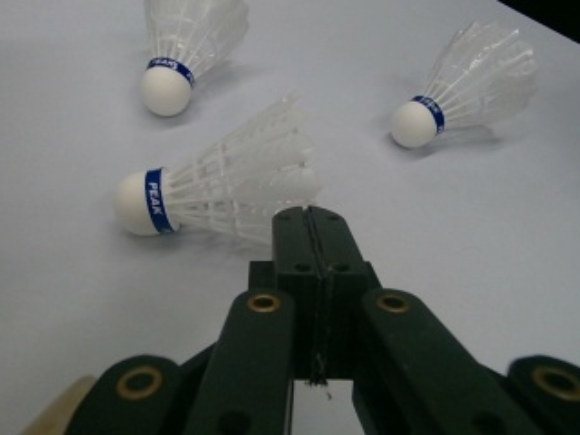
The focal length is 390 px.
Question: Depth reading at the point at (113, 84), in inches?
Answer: 9

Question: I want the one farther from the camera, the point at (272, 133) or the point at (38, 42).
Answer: point at (38, 42)

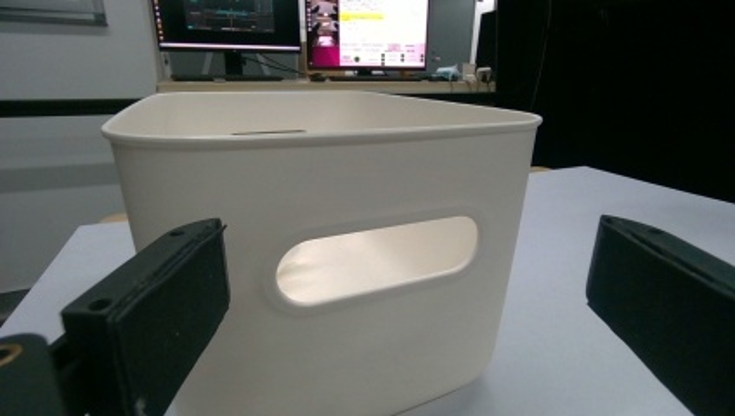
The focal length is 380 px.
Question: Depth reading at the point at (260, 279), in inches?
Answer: 5

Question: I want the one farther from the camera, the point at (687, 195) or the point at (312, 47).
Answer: point at (312, 47)

